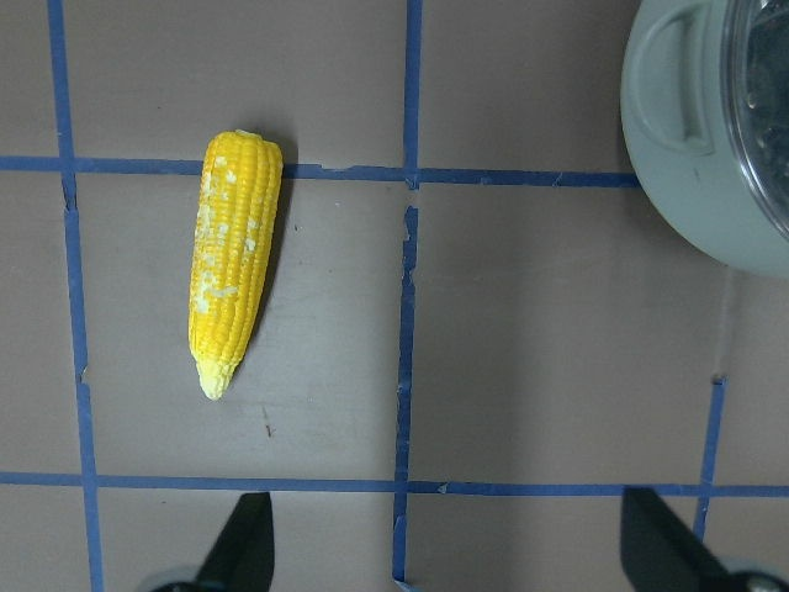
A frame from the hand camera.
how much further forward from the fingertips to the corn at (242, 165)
203 millimeters.
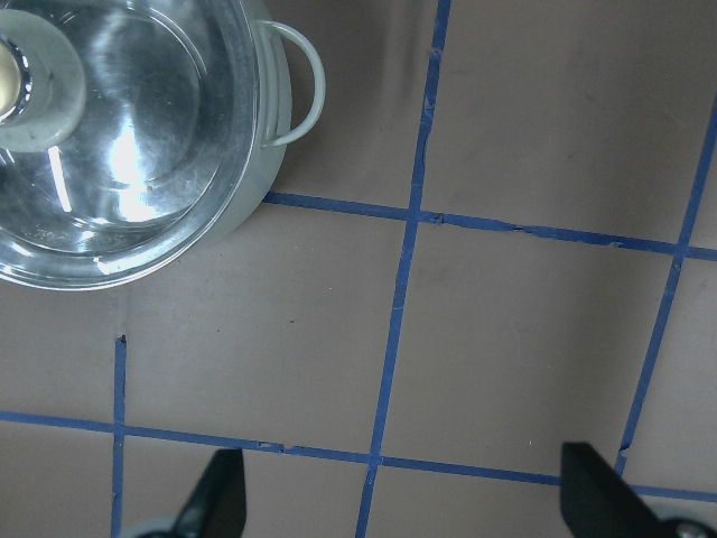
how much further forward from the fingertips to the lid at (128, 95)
218 millimeters.
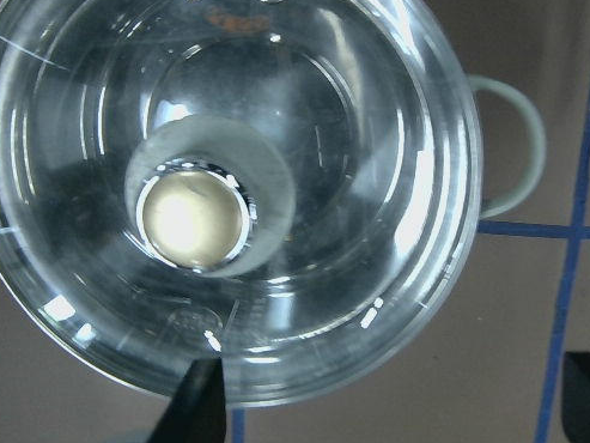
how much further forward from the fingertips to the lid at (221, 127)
70 millimeters.
